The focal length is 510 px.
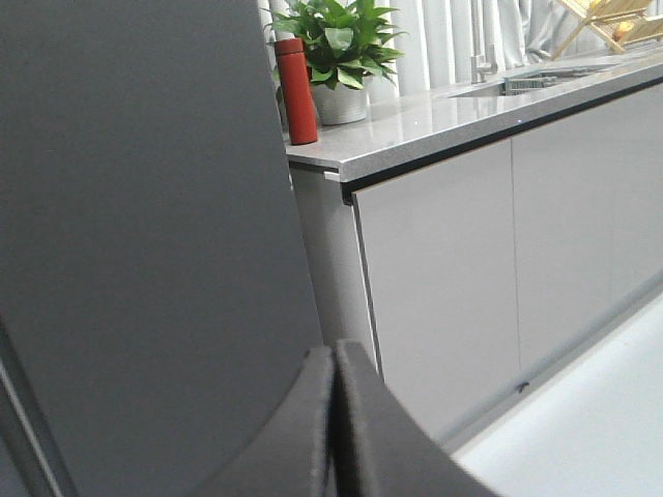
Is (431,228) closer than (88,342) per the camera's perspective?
No

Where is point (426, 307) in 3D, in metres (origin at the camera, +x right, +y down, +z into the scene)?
(0.202, 0.155, 1.132)

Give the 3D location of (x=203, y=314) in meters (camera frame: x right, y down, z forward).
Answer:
(-0.190, 0.110, 0.731)

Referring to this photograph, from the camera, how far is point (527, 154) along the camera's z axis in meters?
1.27

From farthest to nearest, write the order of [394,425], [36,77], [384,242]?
[384,242] → [36,77] → [394,425]

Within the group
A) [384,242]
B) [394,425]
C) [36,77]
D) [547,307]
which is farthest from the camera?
[547,307]

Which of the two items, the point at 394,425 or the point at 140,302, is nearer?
the point at 394,425

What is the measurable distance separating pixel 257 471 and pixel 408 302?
3.435ft

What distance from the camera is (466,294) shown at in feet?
3.99

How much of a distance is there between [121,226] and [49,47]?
0.21 meters

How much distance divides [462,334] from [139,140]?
890 millimetres

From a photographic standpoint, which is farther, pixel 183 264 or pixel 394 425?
pixel 183 264

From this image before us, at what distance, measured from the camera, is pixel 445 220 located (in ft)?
3.69

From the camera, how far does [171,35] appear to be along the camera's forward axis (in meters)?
0.63

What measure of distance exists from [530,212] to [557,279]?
0.879 ft

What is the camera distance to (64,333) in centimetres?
61.6

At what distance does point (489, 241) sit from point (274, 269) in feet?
2.12

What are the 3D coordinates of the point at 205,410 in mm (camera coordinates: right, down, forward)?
(-193, 257, 759)

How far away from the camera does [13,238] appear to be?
568 mm

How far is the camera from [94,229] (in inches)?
24.24

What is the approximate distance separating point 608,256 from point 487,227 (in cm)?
65.5

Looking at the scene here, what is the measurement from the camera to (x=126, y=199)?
2.082ft

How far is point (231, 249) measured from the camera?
0.74 metres
